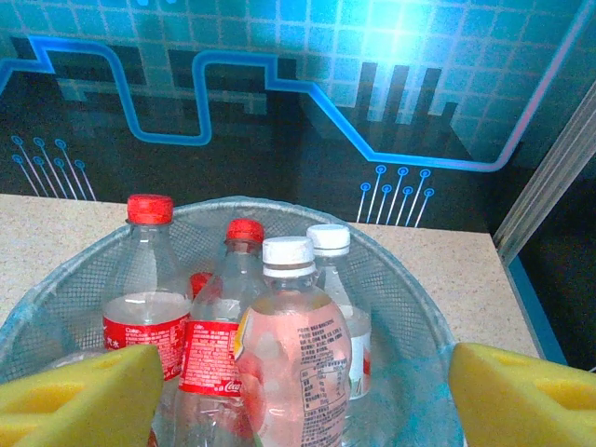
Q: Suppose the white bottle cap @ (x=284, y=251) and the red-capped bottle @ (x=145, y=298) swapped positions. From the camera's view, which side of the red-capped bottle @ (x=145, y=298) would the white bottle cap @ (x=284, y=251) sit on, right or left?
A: left
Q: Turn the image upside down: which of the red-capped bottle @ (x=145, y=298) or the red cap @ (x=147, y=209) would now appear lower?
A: the red cap
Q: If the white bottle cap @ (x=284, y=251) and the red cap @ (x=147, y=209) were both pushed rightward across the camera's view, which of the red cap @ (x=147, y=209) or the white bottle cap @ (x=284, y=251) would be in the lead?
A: the white bottle cap
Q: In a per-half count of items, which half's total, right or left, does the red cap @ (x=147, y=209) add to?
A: left
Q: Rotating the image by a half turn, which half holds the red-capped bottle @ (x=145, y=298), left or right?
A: right
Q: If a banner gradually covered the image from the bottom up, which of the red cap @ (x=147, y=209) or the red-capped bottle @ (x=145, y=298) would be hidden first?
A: the red-capped bottle
